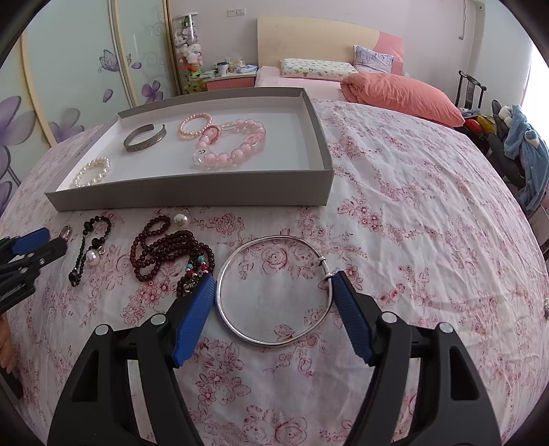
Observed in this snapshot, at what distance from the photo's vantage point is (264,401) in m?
0.079

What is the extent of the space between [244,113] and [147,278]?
0.243 metres

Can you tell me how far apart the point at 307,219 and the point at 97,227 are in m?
0.192

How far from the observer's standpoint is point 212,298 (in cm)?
10.9

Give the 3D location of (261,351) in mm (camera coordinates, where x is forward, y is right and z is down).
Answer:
(97, -7, 68)

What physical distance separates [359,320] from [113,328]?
146mm

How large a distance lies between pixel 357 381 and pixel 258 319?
0.220 feet

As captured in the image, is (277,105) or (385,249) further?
(277,105)

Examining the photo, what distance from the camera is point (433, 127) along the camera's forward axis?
29.4 centimetres

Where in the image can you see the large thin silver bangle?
[274,291]

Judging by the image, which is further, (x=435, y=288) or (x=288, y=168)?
(x=288, y=168)

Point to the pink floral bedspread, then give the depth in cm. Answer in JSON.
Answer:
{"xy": [411, 192], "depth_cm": 17.1}

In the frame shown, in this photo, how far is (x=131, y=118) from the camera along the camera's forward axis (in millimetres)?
271

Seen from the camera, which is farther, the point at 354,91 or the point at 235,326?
the point at 354,91

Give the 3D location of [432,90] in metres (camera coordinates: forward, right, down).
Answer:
(0.779, 0.912, -0.765)

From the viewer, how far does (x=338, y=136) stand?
0.229 metres

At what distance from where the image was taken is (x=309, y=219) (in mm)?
152

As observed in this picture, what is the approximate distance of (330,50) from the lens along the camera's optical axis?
1.453 m

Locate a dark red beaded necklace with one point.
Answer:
[168,250]

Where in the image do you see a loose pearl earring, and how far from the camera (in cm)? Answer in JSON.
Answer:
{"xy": [181, 220], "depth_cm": 14.2}

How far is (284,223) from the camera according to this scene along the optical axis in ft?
0.493
